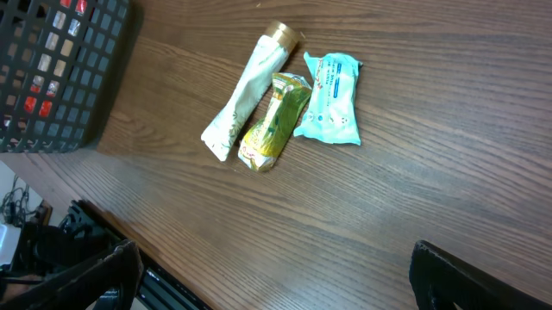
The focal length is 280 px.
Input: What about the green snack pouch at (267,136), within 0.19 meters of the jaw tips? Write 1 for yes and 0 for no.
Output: 0
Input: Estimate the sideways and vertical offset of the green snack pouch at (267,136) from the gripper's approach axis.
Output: left: 0.009 meters; down: 0.062 meters
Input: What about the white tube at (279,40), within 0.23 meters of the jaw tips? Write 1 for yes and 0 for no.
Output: 0
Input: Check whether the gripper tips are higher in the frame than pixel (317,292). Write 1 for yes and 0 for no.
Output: 1
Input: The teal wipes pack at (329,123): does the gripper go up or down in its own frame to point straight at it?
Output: down
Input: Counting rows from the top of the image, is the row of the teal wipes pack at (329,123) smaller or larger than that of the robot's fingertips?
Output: smaller
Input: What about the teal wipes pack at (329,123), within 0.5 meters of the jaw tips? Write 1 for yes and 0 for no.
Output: 1
